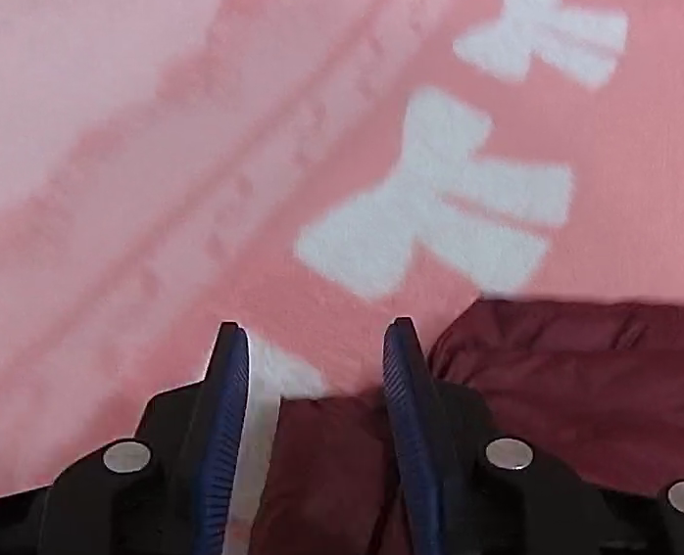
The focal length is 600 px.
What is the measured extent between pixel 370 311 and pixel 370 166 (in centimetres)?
7.3

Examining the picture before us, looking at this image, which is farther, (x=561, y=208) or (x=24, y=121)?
(x=24, y=121)

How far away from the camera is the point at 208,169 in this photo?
0.853 ft

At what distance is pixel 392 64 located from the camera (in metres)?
0.30

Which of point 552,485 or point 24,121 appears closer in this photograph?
point 552,485

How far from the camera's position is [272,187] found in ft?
0.83

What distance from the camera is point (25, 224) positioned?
0.790ft

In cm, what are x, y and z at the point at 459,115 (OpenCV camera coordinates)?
(5.6, -7.6, 27.6)

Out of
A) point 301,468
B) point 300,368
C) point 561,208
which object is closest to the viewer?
point 301,468

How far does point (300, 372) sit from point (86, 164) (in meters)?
0.15

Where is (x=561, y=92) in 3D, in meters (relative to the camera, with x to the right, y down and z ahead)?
(0.115, -0.093, 0.291)

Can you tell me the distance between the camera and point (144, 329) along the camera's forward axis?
0.688 ft

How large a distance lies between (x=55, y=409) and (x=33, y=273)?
64 millimetres

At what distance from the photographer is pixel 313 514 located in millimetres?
152

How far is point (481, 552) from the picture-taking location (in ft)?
0.23

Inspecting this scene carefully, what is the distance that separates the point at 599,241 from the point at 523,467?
183 millimetres

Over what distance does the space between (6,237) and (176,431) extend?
0.635 ft

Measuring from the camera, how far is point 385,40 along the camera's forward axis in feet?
1.01

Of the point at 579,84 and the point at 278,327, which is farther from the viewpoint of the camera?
the point at 579,84

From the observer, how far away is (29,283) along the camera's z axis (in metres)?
0.22

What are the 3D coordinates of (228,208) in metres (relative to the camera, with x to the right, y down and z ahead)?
(-0.046, -0.028, 0.246)

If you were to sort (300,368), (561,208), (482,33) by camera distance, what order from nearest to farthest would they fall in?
(300,368) < (561,208) < (482,33)

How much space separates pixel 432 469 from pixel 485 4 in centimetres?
31.7
